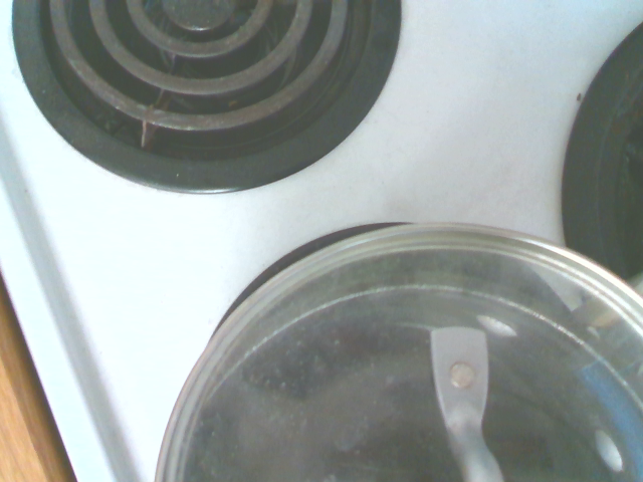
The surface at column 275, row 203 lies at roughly 28 centimeters from the camera.
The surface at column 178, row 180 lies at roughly 28 centimeters from the camera.
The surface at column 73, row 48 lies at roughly 28 centimeters from the camera.
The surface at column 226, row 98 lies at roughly 28 centimeters from the camera.
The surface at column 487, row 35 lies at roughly 30 centimeters from the camera.
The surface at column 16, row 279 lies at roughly 27 centimeters from the camera.
